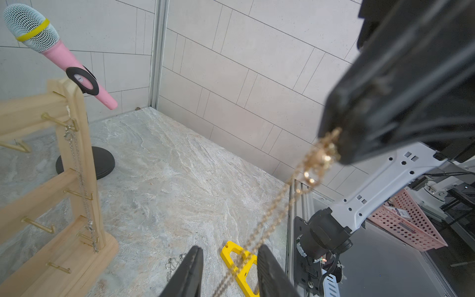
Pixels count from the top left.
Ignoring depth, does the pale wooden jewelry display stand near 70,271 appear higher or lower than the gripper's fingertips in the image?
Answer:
The pale wooden jewelry display stand near 70,271 is lower in the image.
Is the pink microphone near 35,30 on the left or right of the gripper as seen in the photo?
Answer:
Left for the pink microphone near 35,30.
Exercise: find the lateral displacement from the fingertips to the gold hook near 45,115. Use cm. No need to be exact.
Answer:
16 centimeters left or so.
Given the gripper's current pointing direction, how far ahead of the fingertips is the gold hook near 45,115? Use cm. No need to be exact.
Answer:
The gold hook near 45,115 is 8 centimeters ahead.
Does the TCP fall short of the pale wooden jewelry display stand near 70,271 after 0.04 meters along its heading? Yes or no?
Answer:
Yes
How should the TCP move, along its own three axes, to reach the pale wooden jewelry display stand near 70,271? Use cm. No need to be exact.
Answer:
You'd move 24 centimeters left, 16 centimeters down and 8 centimeters forward.
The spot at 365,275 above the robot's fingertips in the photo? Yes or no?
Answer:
No.
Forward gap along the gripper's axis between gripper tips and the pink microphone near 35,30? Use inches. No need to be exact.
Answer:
About 9 inches.
